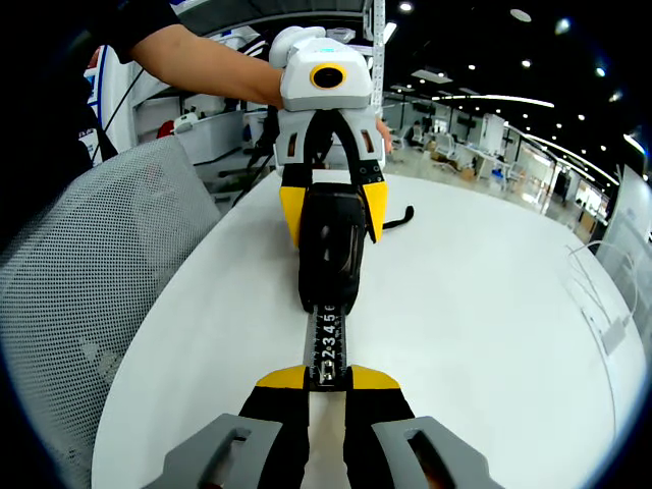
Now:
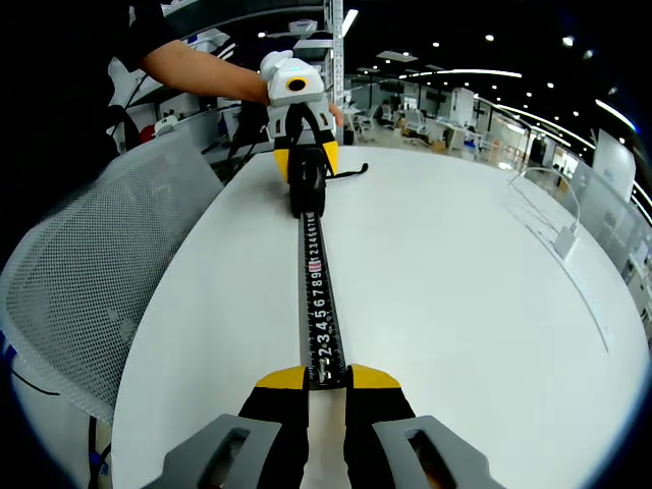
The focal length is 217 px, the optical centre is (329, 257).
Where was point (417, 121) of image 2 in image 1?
[447, 146]
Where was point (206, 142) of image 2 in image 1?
[227, 145]
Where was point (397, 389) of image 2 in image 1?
on the gripper
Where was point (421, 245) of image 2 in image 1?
[485, 370]
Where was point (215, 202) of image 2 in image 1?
[204, 242]
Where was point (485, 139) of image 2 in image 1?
[513, 169]
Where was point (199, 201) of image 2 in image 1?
[184, 237]
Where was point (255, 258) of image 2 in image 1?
[237, 380]
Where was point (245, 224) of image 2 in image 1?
[231, 301]
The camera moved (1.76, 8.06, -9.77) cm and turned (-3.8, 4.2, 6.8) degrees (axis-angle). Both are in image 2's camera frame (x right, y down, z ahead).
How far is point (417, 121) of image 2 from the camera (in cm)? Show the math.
Same point in image 1: (447, 146)
Lens distortion: too large to triangulate
Depth by eye ~ 379.6 cm
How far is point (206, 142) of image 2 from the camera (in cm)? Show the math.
Same point in image 1: (227, 145)
Lens distortion: too large to triangulate
Depth by eye ~ 108.3 cm
